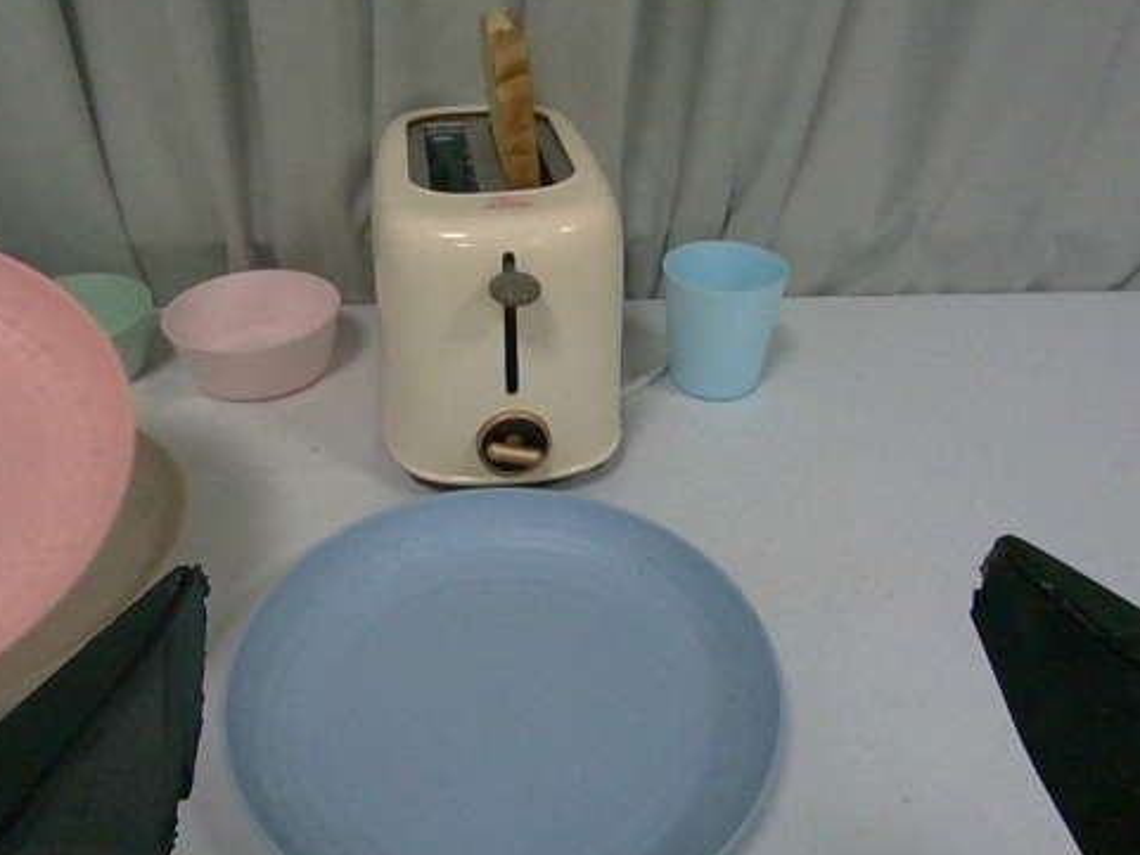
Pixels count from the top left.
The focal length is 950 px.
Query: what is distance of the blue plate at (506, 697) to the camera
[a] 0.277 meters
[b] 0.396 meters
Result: [b]
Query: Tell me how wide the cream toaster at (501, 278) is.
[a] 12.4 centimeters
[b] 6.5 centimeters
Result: [a]
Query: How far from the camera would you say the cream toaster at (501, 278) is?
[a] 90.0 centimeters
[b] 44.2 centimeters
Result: [b]
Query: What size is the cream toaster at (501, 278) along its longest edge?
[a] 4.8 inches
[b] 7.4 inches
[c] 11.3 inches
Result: [b]
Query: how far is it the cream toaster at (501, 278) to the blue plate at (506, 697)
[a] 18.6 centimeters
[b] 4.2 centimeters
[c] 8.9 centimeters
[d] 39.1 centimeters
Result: [a]
